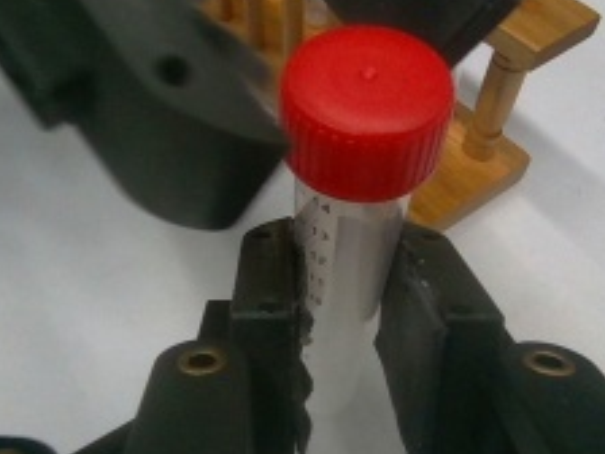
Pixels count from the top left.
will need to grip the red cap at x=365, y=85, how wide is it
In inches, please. about 0.6 inches
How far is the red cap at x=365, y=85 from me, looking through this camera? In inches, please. about 2.2 inches
